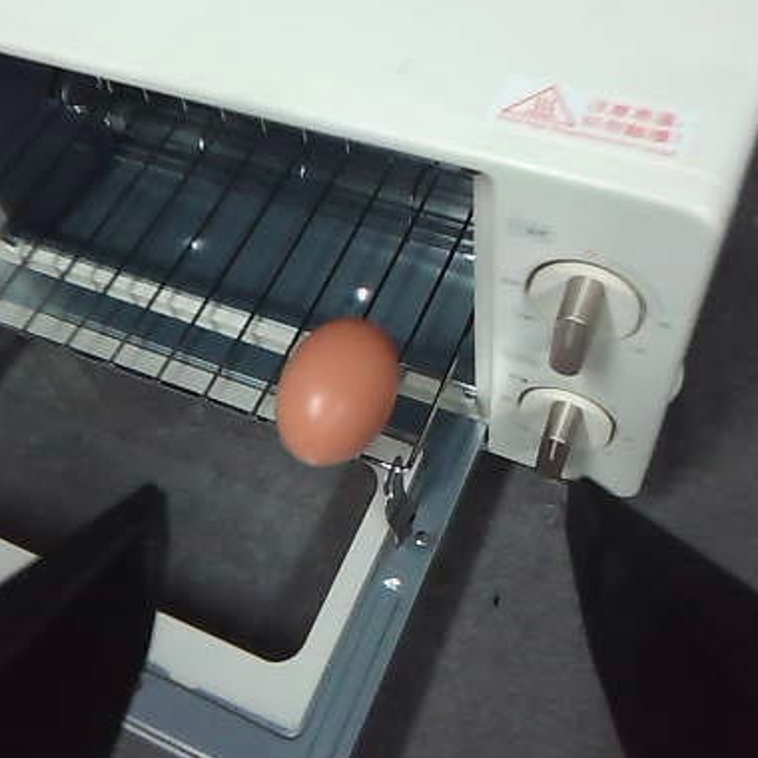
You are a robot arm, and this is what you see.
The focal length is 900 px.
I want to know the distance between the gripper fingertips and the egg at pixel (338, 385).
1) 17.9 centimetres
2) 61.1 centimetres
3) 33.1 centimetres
1
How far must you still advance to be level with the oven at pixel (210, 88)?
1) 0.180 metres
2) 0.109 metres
1
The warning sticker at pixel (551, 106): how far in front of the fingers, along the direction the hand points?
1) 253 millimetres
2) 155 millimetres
2
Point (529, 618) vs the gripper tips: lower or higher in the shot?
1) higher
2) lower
2
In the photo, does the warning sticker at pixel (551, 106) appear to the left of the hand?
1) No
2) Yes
1
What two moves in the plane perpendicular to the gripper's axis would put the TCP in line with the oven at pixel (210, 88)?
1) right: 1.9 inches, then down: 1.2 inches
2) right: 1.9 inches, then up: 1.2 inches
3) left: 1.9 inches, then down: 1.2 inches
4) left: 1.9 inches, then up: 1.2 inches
4
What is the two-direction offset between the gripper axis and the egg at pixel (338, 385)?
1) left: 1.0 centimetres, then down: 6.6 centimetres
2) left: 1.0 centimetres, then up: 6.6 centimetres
1
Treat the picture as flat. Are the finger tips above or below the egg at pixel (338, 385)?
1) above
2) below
2
